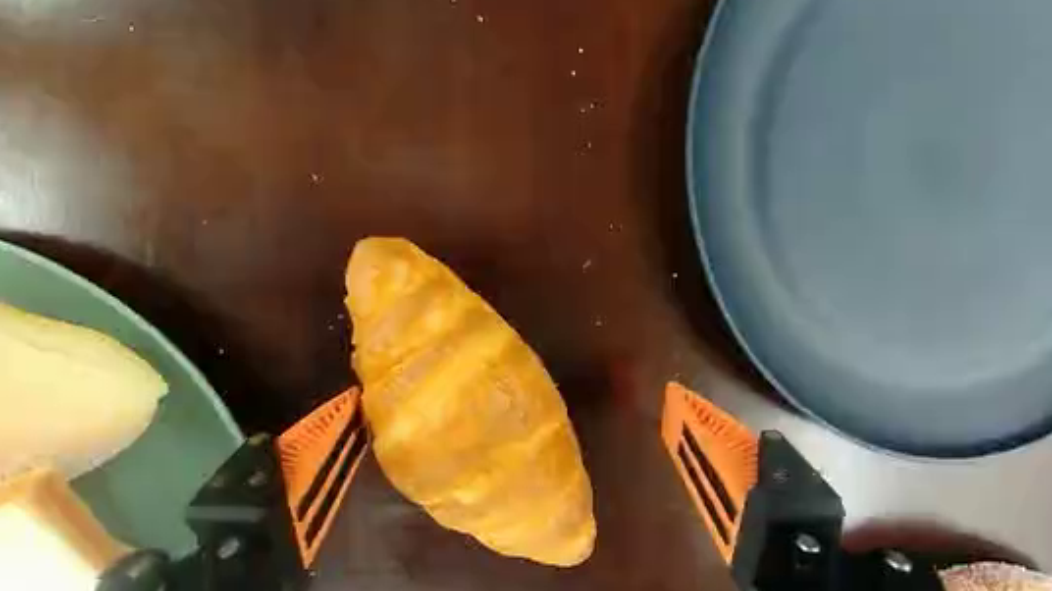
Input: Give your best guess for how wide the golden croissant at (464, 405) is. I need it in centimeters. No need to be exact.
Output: 6
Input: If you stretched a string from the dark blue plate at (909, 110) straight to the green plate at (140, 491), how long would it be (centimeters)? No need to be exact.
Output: 35
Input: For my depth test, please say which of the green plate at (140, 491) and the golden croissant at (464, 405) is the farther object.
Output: green plate
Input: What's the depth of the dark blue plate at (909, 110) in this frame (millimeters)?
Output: 193
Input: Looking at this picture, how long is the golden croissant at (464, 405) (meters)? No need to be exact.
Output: 0.12
